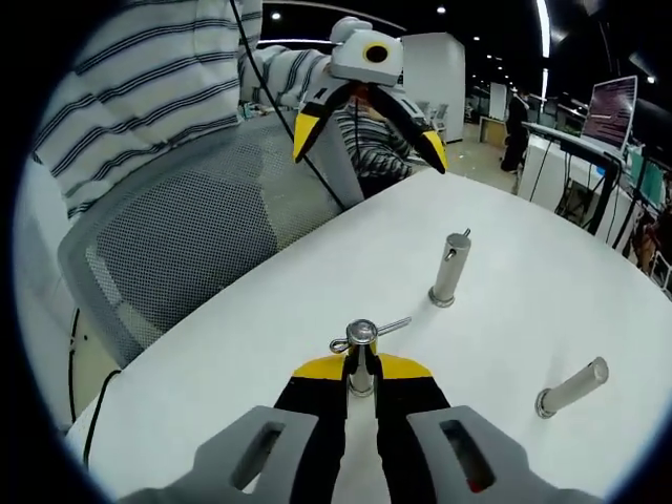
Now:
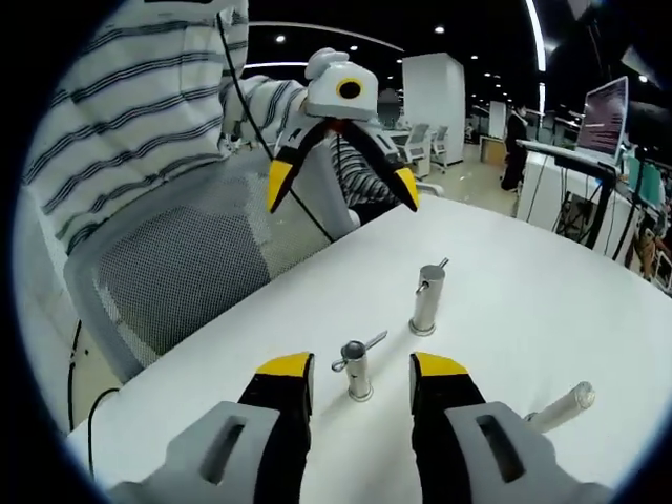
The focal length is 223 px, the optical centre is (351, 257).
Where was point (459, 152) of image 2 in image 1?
[458, 131]
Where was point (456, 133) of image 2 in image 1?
[455, 112]
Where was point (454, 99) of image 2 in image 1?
[454, 78]
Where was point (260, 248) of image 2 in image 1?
[270, 217]
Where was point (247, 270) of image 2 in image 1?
[254, 240]
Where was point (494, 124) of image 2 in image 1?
[494, 105]
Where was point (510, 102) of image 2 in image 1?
[512, 85]
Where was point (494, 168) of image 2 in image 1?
[493, 149]
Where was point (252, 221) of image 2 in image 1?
[263, 188]
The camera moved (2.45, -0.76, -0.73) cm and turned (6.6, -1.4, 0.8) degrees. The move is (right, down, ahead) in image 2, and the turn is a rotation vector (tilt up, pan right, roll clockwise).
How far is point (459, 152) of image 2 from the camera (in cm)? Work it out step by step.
Match in image 1: (458, 131)
Lens distortion: too large to triangulate
Depth ≈ 422.0 cm
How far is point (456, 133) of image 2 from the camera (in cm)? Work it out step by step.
Match in image 1: (455, 112)
Lens distortion: too large to triangulate
Depth ≈ 395.4 cm
